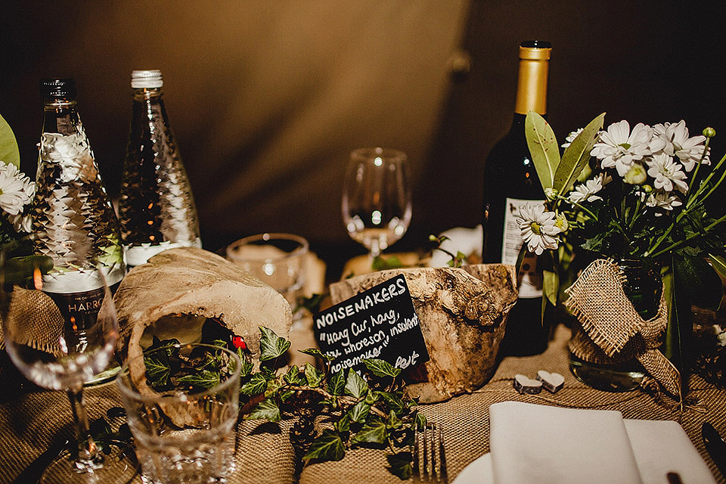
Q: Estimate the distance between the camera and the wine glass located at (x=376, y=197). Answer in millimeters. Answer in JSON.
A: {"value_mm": 852}
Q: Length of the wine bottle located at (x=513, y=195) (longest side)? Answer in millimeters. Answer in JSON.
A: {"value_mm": 281}
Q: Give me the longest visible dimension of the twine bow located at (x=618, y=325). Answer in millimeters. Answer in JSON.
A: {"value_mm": 132}
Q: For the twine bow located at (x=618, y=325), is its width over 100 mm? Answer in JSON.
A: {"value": false}
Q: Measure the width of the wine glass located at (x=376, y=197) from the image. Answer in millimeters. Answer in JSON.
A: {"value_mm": 76}
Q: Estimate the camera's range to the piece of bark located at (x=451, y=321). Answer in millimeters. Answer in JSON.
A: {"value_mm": 624}
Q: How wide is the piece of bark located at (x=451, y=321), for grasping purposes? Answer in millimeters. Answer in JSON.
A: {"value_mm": 120}
